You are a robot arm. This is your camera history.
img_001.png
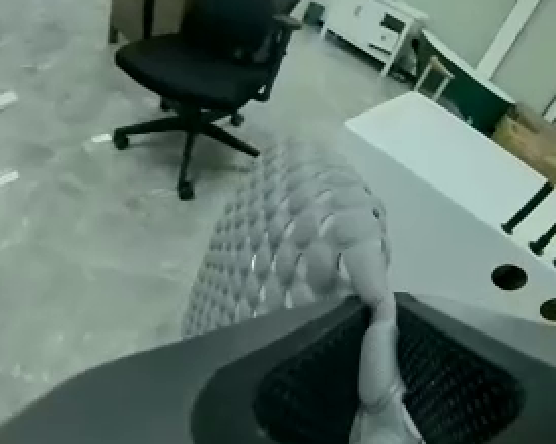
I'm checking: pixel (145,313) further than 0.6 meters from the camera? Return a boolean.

True

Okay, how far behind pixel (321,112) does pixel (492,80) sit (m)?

About 0.66 meters.

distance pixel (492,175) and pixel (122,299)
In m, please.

Best guess: 1.31 meters.

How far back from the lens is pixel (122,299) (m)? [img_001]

Pixel (122,299) sits about 0.96 meters away.

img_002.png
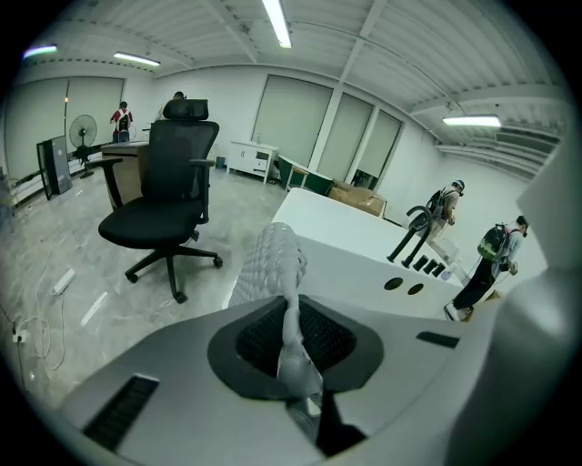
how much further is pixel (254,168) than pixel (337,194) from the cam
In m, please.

I'd say 0.66 meters.

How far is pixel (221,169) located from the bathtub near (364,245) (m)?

Estimated: 3.61 meters.

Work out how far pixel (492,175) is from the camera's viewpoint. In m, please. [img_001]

Pixel (492,175) sits about 0.93 meters away.

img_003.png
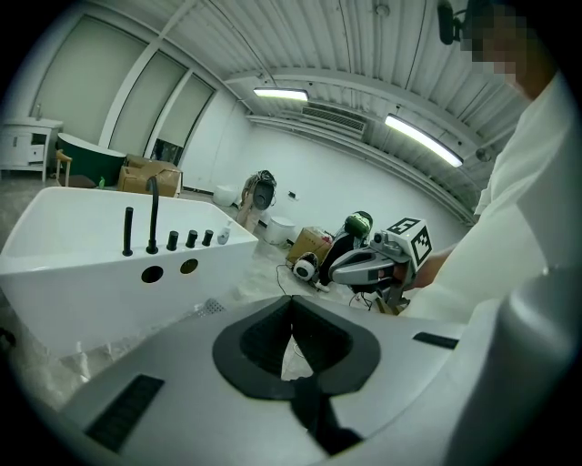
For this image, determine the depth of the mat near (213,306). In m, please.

It's 0.91 meters away.

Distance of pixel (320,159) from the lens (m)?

The camera is 2.83 meters from pixel (320,159).

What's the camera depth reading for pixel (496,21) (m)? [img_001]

2.33 meters from the camera.

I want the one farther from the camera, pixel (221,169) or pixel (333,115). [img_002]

I'd go with pixel (221,169).

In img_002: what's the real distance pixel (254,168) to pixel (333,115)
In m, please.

2.21 meters

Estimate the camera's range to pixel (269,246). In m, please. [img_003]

About 2.55 meters.

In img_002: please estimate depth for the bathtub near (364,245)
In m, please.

The camera is 0.61 meters from the bathtub near (364,245).

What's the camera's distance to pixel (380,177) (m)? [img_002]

3.01 meters or so.

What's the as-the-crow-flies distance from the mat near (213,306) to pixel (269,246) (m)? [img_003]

That's roughly 1.68 meters.

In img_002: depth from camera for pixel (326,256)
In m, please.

Roughly 0.57 meters.

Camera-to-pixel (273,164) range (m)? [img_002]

Around 2.91 meters.

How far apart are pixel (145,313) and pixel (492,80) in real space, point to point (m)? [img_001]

I'd say 3.82 meters.

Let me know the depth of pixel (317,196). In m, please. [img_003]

Looks like 2.92 meters.

